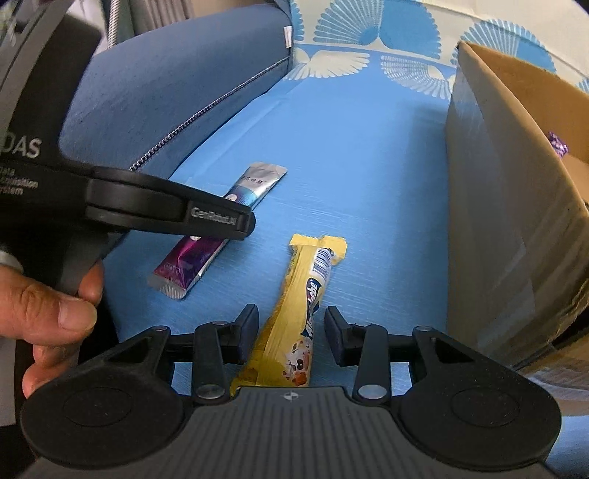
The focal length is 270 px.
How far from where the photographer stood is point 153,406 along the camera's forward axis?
0.155 ft

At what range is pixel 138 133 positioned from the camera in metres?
0.24

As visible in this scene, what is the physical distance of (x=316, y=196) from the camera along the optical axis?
23.8cm

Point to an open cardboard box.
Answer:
(497, 203)

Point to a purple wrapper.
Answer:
(558, 146)

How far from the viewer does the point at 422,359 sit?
0.226 ft

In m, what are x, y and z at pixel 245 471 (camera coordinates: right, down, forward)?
(-0.008, 0.038, 0.034)

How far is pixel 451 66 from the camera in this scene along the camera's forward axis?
1.319 ft

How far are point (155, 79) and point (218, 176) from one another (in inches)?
5.51

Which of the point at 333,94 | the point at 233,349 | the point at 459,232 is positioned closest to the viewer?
the point at 233,349

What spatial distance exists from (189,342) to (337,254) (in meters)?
0.13

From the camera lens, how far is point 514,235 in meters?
0.08

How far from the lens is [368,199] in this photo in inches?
9.07

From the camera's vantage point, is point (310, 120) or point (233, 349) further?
point (310, 120)

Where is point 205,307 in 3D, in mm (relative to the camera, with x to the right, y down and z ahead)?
(-60, 41, 179)

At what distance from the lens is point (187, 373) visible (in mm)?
141

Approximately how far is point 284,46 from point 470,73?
0.44 meters

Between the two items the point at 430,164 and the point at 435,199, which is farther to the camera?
the point at 430,164

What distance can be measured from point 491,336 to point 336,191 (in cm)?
18.3

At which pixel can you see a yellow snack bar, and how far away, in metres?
(306, 295), 0.140 metres
